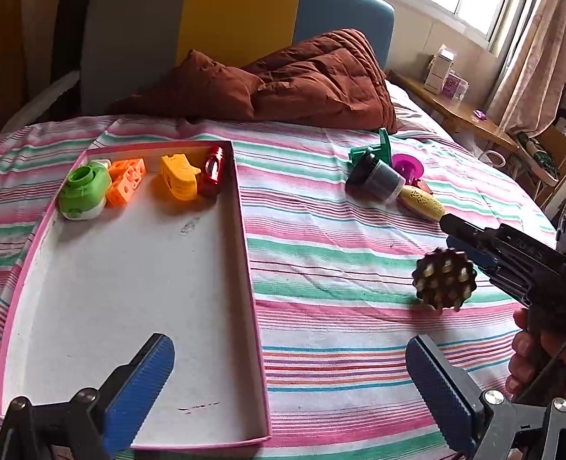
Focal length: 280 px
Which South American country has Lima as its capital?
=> Lima is the capital of Peru.
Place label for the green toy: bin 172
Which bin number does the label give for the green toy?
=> The label gives bin 172 for the green toy.
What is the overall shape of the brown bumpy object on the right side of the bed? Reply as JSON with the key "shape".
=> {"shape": "round"}
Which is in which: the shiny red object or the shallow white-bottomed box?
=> The shiny red object is in the box.
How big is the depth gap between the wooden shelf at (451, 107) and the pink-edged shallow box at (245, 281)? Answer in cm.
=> around 70.7 centimeters
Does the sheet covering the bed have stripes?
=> Yes, it does.
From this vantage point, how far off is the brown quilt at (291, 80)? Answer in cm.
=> around 44.5 centimeters
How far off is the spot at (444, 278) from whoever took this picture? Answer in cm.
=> around 22.0 centimeters
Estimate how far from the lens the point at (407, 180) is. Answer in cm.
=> around 37.4 centimeters
